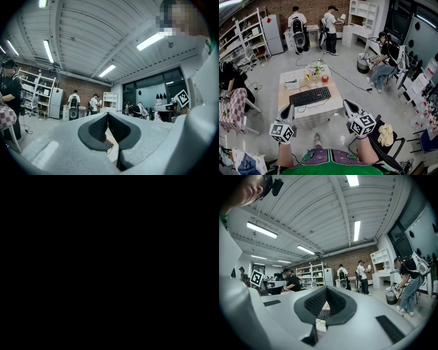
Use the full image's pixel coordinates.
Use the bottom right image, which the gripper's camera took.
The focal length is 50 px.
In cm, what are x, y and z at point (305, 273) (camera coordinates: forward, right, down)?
(429.0, -202.7, 115.9)

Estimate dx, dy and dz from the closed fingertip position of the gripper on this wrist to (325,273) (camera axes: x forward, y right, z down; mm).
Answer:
(3169, -141, 769)

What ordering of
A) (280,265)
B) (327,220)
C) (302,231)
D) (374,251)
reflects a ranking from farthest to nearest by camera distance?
1. (280,265)
2. (374,251)
3. (302,231)
4. (327,220)

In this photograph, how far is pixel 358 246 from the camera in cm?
291.0

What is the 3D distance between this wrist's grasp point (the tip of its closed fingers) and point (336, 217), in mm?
2040

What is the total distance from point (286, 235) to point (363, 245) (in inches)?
160.18

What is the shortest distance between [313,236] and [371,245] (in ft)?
12.311

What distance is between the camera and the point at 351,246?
349.4cm

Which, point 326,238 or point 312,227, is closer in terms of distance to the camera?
point 312,227

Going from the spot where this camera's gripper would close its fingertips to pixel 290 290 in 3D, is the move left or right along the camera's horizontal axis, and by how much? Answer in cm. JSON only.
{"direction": "left", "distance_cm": 111.4}

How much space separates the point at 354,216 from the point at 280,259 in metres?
6.364

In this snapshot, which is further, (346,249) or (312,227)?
(346,249)

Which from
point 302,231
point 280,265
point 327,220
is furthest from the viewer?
point 280,265

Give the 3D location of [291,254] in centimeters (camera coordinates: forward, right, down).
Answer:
(340.0, -271.6, -46.2)

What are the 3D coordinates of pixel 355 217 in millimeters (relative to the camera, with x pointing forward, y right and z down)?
(1401, 990, -1554)

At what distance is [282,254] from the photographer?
3.317 meters

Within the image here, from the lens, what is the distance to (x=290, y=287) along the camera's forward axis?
122.9 centimetres

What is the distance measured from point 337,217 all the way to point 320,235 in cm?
111.4

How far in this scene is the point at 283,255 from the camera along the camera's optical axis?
3510 mm

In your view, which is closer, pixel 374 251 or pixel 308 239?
pixel 308 239

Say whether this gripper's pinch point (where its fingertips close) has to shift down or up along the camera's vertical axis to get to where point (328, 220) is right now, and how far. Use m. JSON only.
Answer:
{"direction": "up", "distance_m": 1.451}

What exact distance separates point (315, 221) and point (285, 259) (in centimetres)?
479.3

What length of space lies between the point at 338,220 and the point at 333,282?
319.4 cm

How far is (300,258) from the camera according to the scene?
4656 mm

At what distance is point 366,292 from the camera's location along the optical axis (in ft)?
5.550

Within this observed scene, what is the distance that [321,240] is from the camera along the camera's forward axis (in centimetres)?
261.7

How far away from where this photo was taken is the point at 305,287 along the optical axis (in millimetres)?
3693
